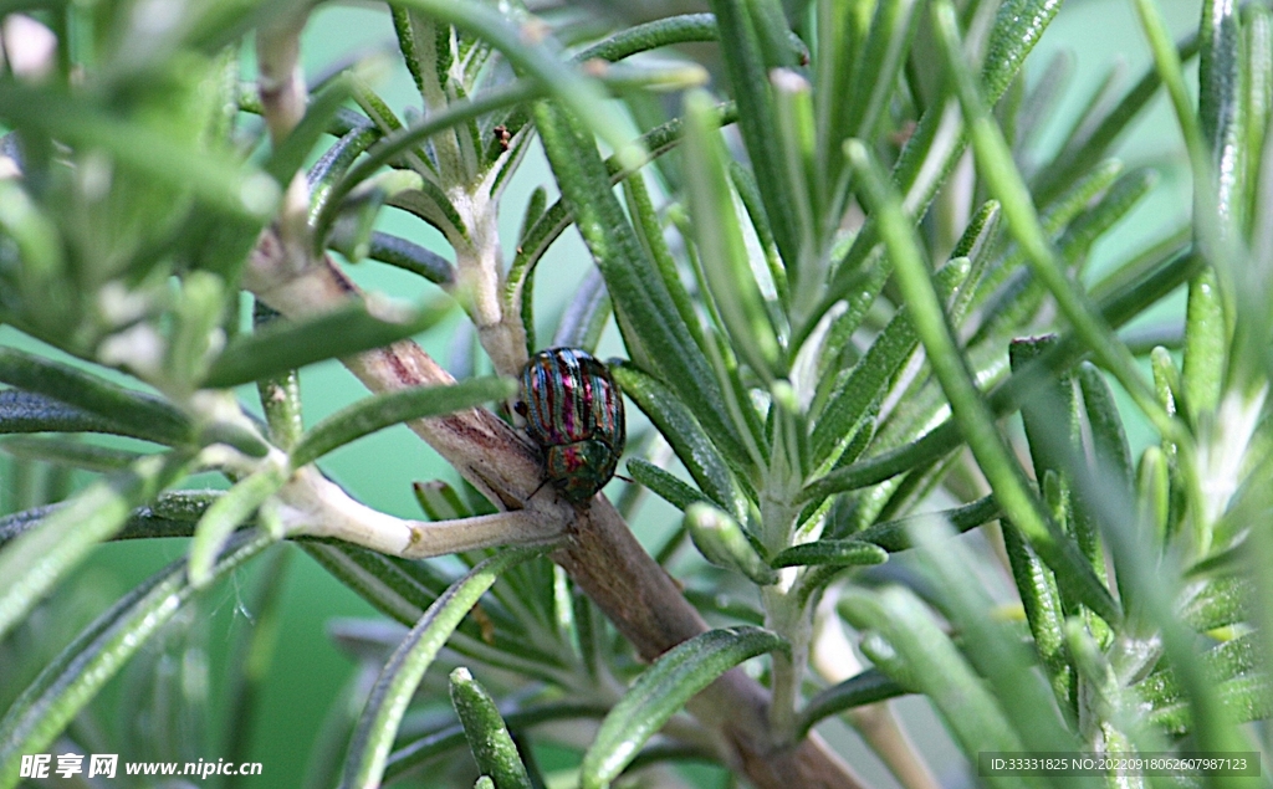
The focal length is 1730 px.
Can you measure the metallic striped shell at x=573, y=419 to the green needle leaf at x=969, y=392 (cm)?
Roughly 2.3 cm.
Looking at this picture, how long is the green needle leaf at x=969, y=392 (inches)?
Roughly 0.9 in.
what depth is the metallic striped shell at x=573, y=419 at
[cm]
Roughly 8.7 cm.
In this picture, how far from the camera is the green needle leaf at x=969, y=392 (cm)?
Roughly 7.2 cm.
